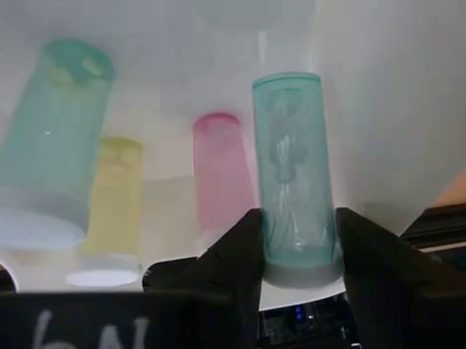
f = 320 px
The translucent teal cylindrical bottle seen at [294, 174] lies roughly 2.3 cm from the fingertips.
